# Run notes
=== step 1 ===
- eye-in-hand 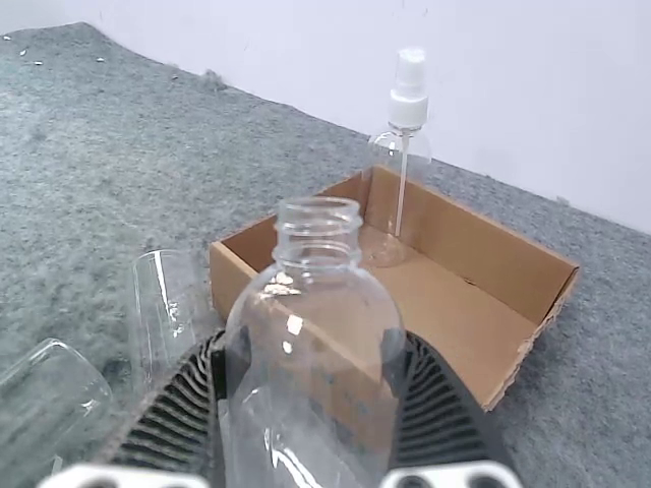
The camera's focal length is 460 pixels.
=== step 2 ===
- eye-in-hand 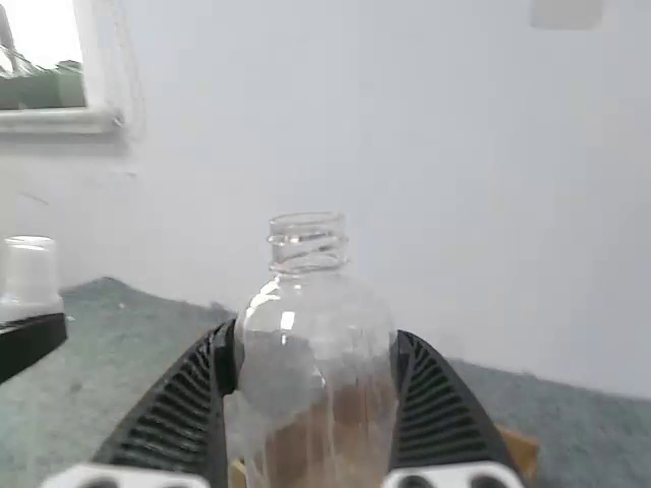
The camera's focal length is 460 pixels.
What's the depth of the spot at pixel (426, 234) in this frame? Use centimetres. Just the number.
52.4
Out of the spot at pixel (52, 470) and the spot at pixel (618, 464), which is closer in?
spot at pixel (618, 464)
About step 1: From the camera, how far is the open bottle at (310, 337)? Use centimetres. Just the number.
10.3
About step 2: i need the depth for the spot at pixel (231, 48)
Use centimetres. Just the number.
55.3
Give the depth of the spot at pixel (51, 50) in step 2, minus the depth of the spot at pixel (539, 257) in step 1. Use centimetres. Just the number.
36.6
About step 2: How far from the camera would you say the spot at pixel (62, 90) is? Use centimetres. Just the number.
69.5
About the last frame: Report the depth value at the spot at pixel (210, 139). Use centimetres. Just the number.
61.7
